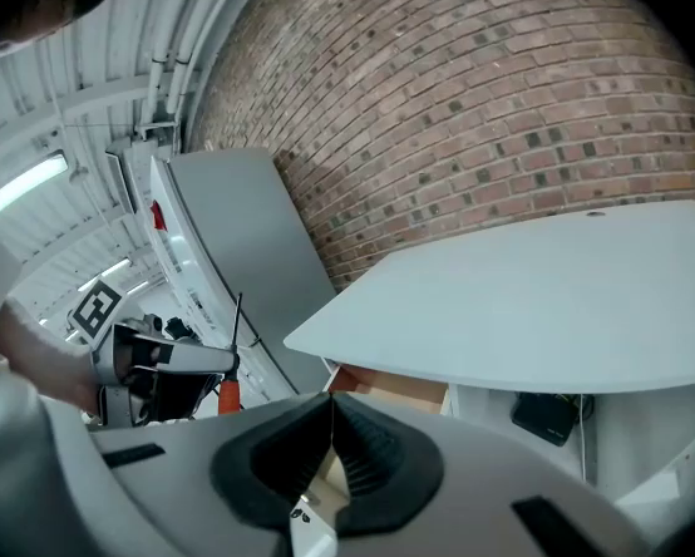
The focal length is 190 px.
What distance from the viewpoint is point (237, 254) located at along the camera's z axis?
0.693 m

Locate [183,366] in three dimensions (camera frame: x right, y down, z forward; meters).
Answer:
(-0.154, 0.082, 0.131)

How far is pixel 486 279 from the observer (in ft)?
1.071

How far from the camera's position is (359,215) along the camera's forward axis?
0.854 metres

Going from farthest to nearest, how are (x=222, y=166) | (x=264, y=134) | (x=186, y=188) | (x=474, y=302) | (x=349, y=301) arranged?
(x=264, y=134), (x=222, y=166), (x=186, y=188), (x=349, y=301), (x=474, y=302)

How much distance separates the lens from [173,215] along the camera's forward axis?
0.531 meters

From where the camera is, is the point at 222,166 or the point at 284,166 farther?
the point at 284,166

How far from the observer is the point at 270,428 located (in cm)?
5.6

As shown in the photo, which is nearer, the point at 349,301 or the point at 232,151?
the point at 349,301

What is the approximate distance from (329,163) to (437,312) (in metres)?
0.812

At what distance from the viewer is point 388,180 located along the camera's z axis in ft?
2.337

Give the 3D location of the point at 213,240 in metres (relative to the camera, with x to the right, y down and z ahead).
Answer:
(-0.505, -0.156, 0.626)

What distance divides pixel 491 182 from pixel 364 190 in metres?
0.478

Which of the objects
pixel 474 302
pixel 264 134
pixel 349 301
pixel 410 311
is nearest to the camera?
pixel 474 302

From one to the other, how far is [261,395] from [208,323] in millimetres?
644

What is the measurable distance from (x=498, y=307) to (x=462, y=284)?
0.113m

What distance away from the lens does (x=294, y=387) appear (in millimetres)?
767

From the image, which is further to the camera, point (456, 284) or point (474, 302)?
point (456, 284)

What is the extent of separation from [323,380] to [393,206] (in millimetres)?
888

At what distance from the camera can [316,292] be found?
973 mm

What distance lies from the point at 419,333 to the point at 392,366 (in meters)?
0.076

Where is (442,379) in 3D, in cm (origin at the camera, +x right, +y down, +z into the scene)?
(10.3, 10.5, 17.7)

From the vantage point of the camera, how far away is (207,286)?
624mm
